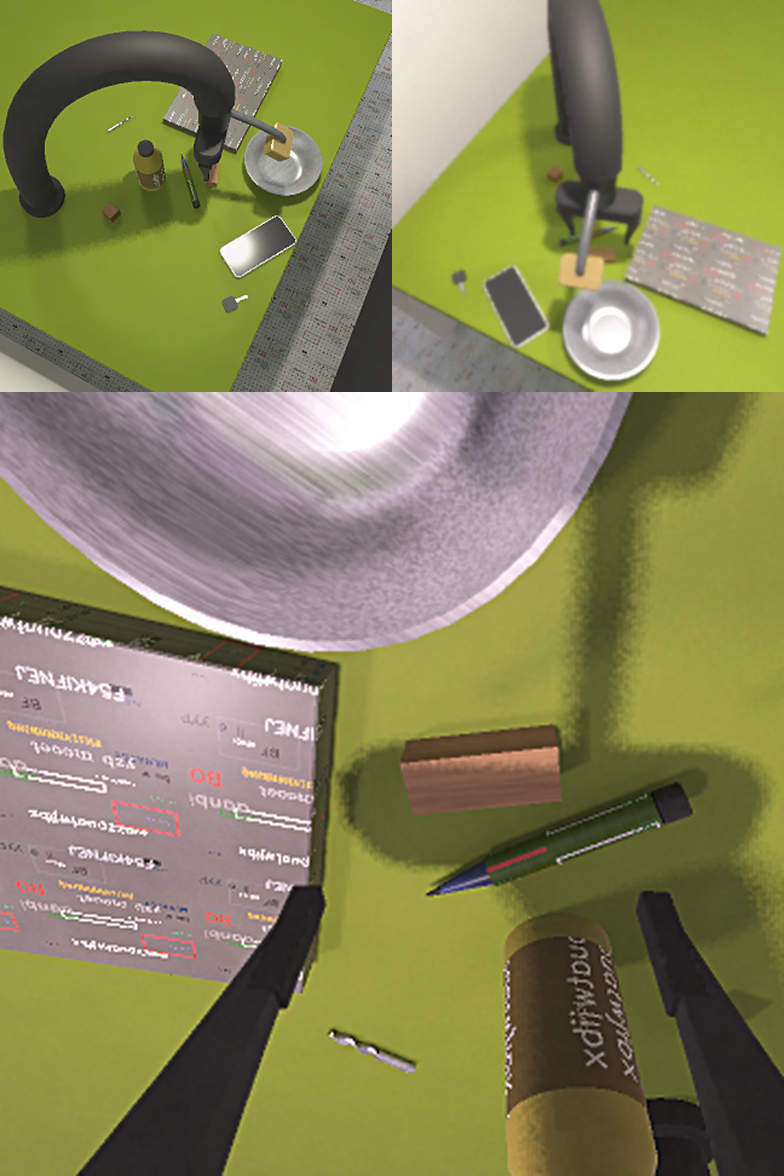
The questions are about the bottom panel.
Please compute the straight-line distance between the box @ (46,771) and the marker @ (574,839). (in m)
0.203
Taking 0.08 metres as the threshold, is the block @ (482,769) beyond it from the camera?
Yep.
Check: the bottle @ (571,1057) nearer than 0.3 metres to camera?
Yep.
please estimate depth for the box @ (46,771)
(in m)
0.216
is the marker @ (574,839) further away than 0.098 metres from cam
Yep.
Estimate the camera's range to pixel (27,1044). (in m)
0.393
Estimate the camera's range to pixel (322,647). (in m)
0.148
What's the as-the-crow-flies distance from the block @ (482,769) to pixel (27,1044) (m)?
0.383
